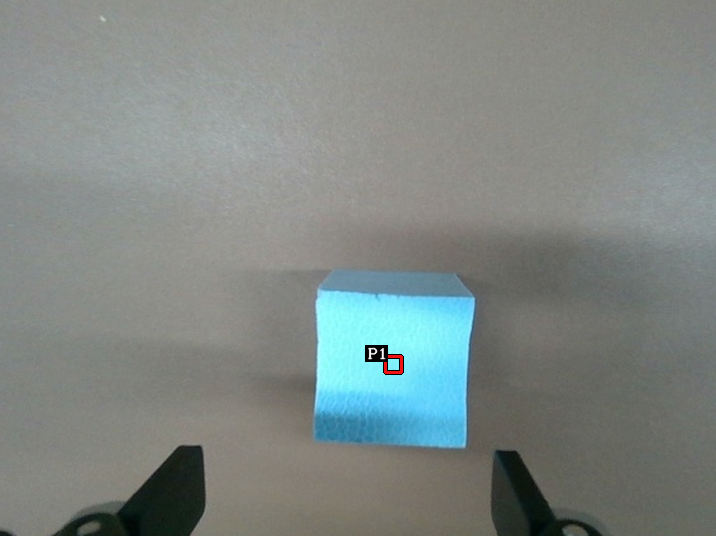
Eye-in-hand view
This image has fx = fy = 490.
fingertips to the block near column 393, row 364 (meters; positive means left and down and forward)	(-0.015, -0.031, +0.034)
